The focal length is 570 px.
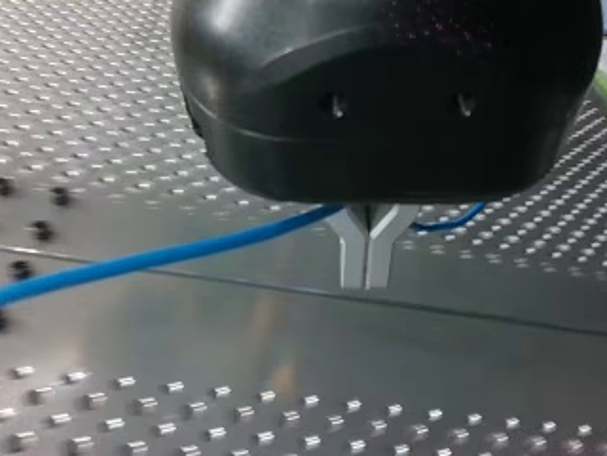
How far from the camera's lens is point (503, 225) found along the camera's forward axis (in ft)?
1.343

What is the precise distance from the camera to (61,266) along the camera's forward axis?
0.285 m

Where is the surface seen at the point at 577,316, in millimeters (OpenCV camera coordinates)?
(167, 54, 346)

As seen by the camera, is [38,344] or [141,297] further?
[141,297]

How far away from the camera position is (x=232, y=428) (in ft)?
0.775

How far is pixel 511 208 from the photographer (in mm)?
430

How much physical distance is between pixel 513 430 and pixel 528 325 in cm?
8.0

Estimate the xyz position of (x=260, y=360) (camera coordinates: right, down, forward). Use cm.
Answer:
(-2.0, 6.1, 26.7)

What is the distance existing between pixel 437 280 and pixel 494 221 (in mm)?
94

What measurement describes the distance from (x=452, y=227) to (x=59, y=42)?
337mm

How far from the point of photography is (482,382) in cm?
28.7

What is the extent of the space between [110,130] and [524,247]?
0.290 meters

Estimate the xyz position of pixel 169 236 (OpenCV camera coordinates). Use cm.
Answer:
(-7.4, 0.5, 32.0)

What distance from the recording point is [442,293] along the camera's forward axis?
1.099ft

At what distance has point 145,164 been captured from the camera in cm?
36.7

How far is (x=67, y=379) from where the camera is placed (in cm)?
23.8

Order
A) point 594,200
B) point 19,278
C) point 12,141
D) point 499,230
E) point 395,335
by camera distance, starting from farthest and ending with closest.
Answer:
point 594,200 > point 499,230 > point 12,141 > point 395,335 > point 19,278

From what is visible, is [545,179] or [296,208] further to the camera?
[545,179]

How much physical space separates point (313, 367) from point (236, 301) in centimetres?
5.4

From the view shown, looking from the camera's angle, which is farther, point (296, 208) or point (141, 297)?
point (296, 208)

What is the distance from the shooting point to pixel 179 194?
0.353 m

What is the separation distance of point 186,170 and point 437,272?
17.1 centimetres

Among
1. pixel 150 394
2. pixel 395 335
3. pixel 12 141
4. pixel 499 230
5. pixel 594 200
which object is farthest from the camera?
pixel 594 200
